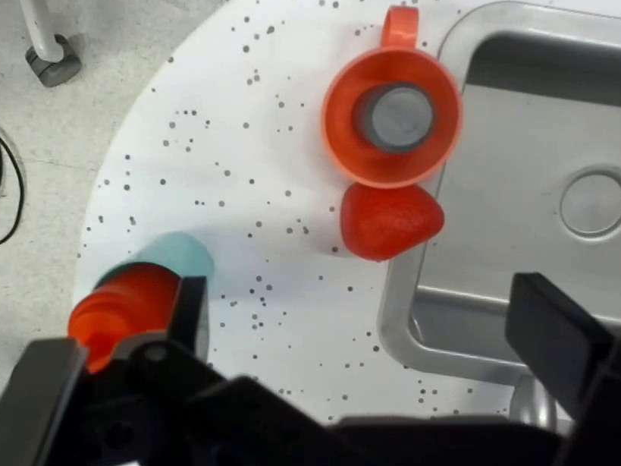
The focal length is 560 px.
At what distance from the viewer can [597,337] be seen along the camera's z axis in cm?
13.1

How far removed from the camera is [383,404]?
1.083 feet

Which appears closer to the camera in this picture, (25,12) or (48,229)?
(25,12)

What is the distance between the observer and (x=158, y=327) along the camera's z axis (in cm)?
21.9

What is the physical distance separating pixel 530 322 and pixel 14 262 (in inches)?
39.54

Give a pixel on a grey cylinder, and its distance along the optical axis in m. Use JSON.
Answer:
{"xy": [400, 114], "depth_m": 0.224}

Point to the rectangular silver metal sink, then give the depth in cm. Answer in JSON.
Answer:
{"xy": [518, 239], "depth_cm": 35.3}

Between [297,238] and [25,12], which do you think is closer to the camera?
[297,238]

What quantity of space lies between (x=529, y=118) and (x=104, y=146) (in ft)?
2.426

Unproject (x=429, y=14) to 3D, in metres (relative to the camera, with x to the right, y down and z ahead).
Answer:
(0.057, -0.106, 0.275)

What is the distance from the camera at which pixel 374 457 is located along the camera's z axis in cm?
8.0

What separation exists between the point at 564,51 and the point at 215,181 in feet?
0.609

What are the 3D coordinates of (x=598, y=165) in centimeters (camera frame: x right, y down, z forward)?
(16.9, -4.0, 34.3)

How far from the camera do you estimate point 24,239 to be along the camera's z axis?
95.2cm

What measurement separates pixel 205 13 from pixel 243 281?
656 millimetres

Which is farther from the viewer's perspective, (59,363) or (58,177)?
(58,177)

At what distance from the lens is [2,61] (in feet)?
2.867

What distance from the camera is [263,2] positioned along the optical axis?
0.273 m

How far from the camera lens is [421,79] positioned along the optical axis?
0.800 ft
